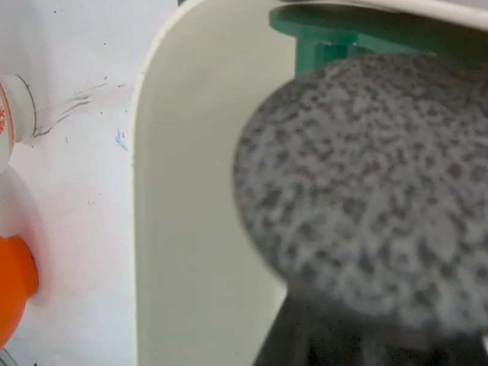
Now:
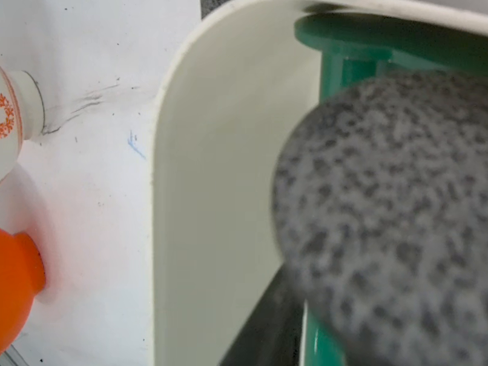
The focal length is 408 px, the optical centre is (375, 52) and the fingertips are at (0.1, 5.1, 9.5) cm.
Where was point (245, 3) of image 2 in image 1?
out of view
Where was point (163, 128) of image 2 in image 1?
[142, 117]
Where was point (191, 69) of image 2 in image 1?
[168, 57]
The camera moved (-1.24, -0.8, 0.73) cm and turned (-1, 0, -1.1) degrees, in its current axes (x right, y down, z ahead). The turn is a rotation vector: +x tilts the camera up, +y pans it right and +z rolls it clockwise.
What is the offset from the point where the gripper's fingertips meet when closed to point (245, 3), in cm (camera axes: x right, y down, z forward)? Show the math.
In image 1: out of view, so can't triangulate
Depth by eye ~ 9.0 cm
Right of the camera = (x - centre x) * depth / focal length = (245 - 375) * 9.0 / 408 = -2.9 cm
Down from the camera = (y - centre y) * depth / focal length = (3 - 52) * 9.0 / 408 = -1.1 cm
From the fingertips = (right, down, depth) - fingertips = (-2.9, -1.1, 9.0) - (0.1, 5.1, 9.5) = (-3.0, -6.2, -0.5) cm
Between the fingers? no
